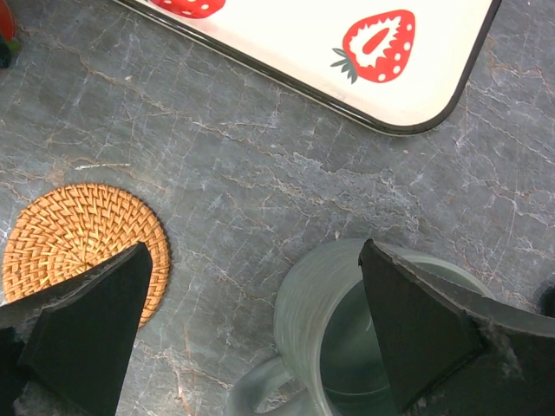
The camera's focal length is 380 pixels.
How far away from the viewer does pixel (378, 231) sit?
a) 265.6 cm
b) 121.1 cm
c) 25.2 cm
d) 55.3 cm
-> c)
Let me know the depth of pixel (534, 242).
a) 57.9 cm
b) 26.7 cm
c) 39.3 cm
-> b)
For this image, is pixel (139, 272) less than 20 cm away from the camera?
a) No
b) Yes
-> b)
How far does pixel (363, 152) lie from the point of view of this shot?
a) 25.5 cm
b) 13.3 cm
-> a)
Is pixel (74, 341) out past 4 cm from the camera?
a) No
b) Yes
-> b)
